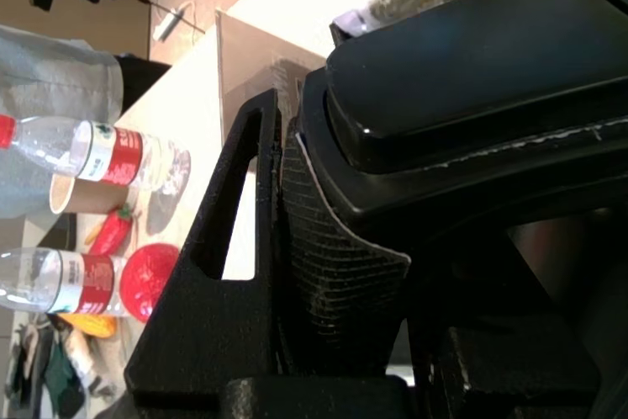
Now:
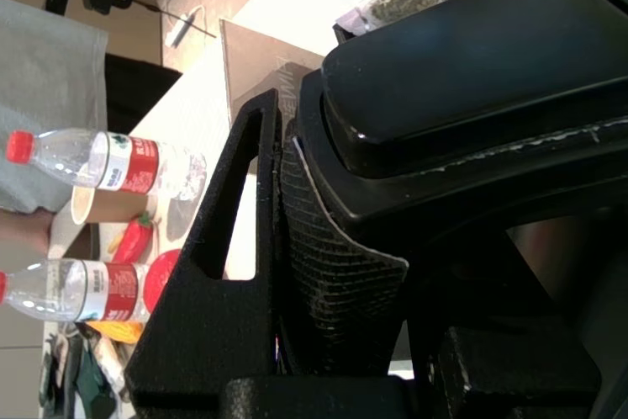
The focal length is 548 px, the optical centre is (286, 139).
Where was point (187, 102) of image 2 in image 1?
[175, 95]
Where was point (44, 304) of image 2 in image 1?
[16, 293]
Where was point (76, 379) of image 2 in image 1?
[44, 371]
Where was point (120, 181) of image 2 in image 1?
[102, 171]
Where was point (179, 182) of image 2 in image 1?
[162, 176]
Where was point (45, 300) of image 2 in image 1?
[18, 289]
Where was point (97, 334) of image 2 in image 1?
[69, 326]
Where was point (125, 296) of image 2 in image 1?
[101, 289]
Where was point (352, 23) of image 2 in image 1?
[349, 23]
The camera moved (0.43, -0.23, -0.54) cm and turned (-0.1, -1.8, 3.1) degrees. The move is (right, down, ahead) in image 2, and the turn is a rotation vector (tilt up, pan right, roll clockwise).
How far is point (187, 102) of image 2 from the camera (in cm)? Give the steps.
Match in image 1: (175, 95)
Lens distortion: small
Without the rotation = (175, 95) rotated by (0.1, 1.8, -3.1) degrees = (191, 100)
Shift in x = 191 - 187 = 4 px, too small to triangulate
Estimated depth ≈ 72.1 cm
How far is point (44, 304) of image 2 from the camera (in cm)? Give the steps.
Match in image 1: (16, 293)
Lens distortion: small
Without the rotation = (16, 293) rotated by (0.1, 1.8, -3.1) degrees = (46, 303)
Shift in x = 46 - 44 = 2 px, too small to triangulate
Estimated depth ≈ 54.6 cm
